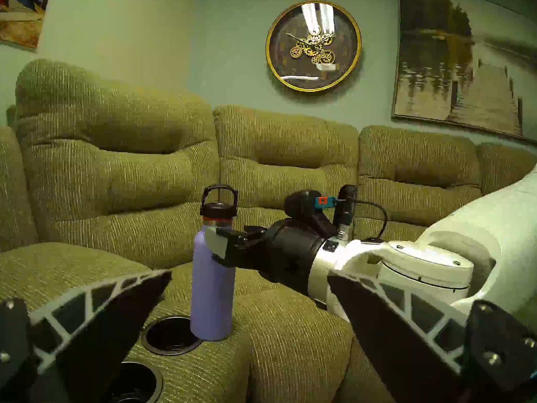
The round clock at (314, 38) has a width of 0.586 m.
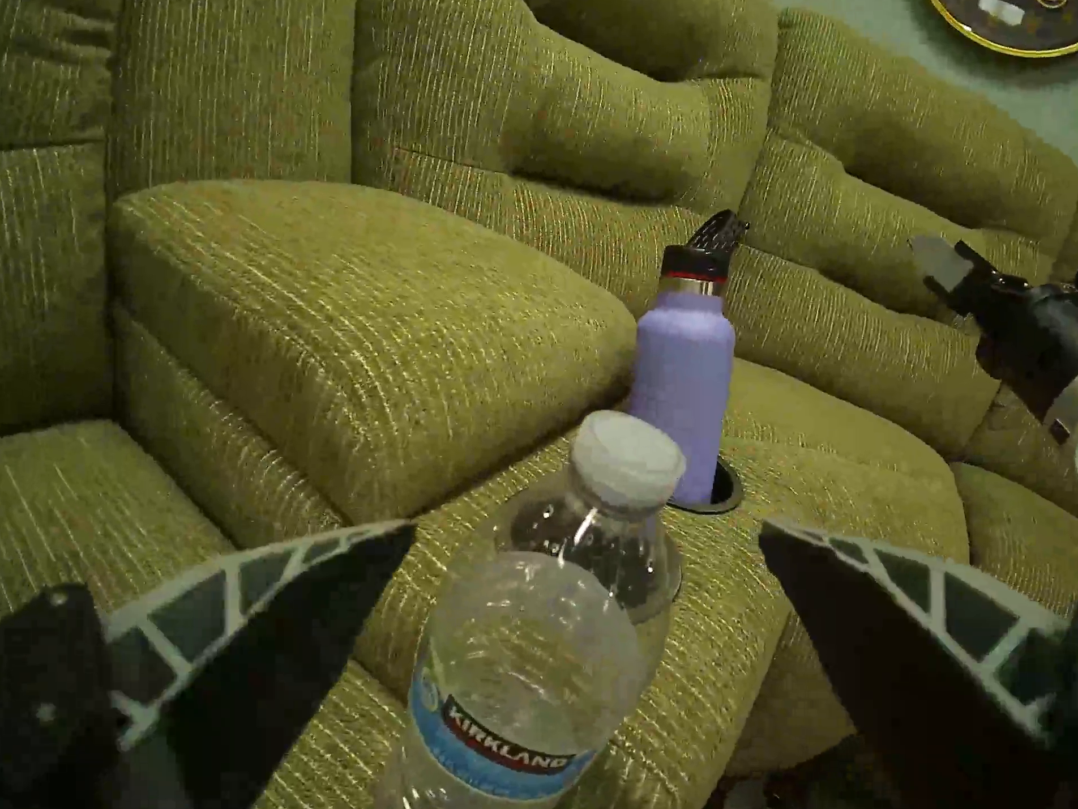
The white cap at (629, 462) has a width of 0.026 m.
